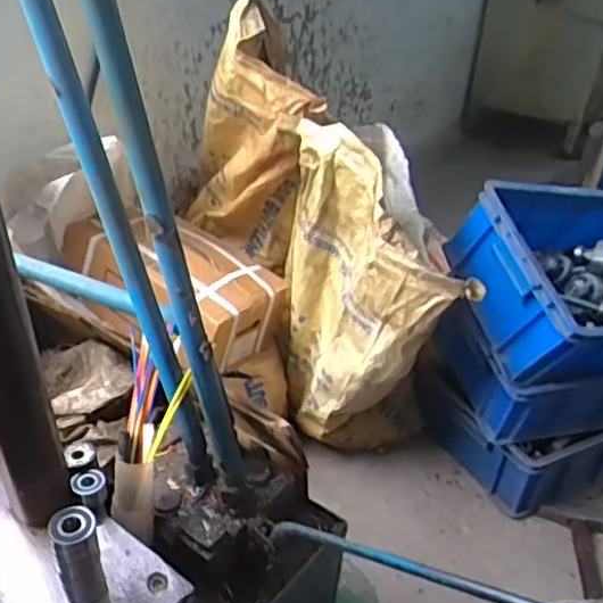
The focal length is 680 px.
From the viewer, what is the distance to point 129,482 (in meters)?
0.726

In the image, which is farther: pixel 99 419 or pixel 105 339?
pixel 105 339

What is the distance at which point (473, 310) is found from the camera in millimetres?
1167

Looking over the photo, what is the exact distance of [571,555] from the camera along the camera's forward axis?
1.210 m

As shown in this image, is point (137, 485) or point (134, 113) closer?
point (134, 113)

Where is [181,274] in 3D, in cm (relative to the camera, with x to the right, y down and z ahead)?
(-11.4, -2.3, 63.0)

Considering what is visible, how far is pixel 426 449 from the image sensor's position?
1.388m

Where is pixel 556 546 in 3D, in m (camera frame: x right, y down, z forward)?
(0.444, 0.437, 1.227)

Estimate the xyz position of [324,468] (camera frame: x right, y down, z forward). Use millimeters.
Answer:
(43, 330, 1323)

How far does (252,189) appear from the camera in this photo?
128.5cm

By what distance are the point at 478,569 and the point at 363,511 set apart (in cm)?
22.3

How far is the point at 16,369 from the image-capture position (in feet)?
1.830

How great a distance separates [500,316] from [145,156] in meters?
0.701

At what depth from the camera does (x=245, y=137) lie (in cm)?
126.5

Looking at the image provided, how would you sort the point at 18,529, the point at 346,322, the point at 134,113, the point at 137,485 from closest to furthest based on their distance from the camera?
1. the point at 134,113
2. the point at 18,529
3. the point at 137,485
4. the point at 346,322

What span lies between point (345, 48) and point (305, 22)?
229 millimetres

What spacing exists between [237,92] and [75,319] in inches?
18.80

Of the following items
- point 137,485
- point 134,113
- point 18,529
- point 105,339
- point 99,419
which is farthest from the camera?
point 105,339

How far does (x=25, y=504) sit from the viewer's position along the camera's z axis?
0.625m

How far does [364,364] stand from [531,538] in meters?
0.466

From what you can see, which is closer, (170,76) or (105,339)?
(105,339)

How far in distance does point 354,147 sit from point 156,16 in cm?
54.0

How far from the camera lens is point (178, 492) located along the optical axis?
793mm
